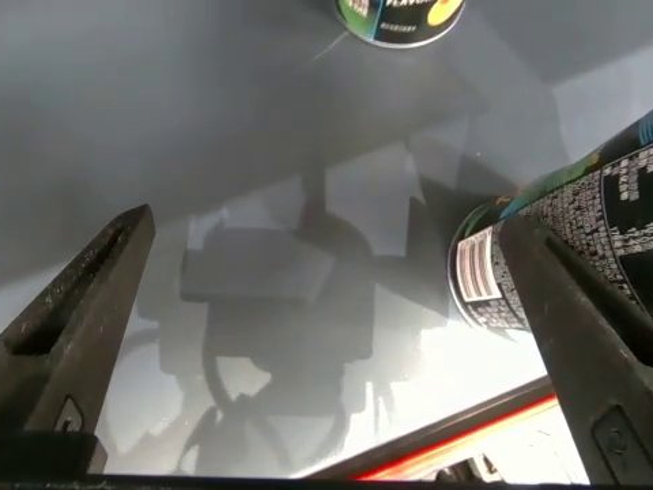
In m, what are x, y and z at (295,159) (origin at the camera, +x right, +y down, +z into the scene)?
(-0.014, -0.038, 0.200)

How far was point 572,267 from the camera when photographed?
4.14 inches

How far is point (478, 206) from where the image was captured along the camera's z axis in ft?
0.613

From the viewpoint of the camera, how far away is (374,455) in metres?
0.179

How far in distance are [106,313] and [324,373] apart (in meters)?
0.108

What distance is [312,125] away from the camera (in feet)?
0.672

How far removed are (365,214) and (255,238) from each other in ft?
0.162

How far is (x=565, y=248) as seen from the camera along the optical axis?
11.0 cm

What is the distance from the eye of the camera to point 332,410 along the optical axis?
181 millimetres

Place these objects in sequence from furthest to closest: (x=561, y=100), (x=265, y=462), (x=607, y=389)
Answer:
(x=561, y=100), (x=265, y=462), (x=607, y=389)

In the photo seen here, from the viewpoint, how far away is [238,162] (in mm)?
197

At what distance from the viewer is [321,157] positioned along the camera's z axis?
0.663 feet

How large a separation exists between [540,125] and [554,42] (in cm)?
4.7

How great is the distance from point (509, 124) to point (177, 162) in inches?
6.10

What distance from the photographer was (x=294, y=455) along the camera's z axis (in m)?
0.176

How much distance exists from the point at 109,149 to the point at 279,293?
0.100 m

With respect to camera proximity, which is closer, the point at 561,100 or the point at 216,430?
the point at 216,430

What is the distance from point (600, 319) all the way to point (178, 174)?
0.163m

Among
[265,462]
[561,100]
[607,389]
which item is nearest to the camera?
[607,389]

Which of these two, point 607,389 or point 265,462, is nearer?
point 607,389

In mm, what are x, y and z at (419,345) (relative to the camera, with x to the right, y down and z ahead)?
(38, 42, 189)

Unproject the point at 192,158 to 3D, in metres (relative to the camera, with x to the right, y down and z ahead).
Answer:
(-0.060, -0.039, 0.195)

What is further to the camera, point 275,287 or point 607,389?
point 275,287
